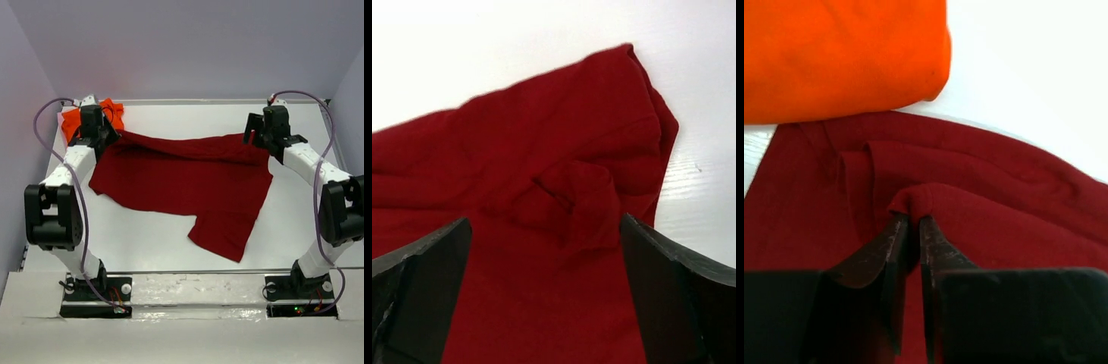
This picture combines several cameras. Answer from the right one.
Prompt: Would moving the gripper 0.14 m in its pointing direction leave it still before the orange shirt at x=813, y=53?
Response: no

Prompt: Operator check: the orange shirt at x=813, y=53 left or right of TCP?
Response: left

